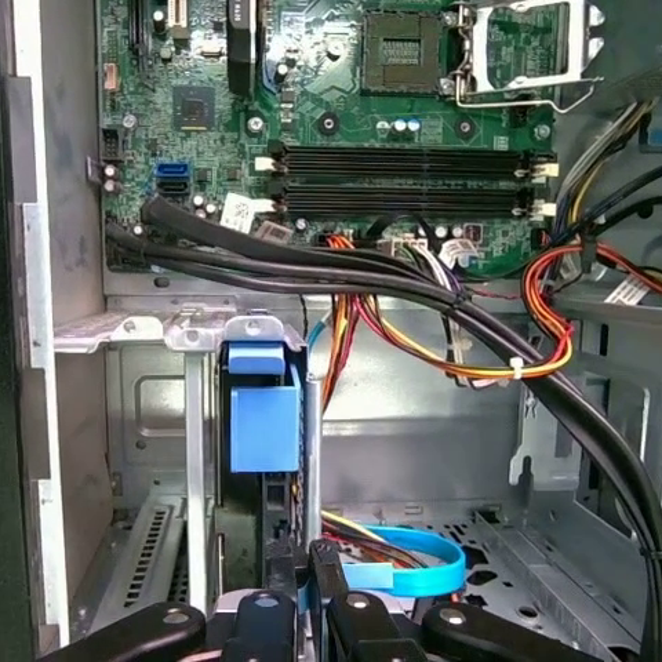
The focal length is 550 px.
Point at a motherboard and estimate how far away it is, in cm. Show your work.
Position in the image: (308, 109)
Edge pixels: (101, 136), (550, 136)
Apparent span = 550 - 101 = 449 px
Actual span ≈ 24.1 cm
Distance = focal length · actual span / apparent span = 550 · 24.1 / 449 = 29.5 cm
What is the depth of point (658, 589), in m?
0.201
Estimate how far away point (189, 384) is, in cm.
16.6
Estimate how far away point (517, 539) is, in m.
0.313
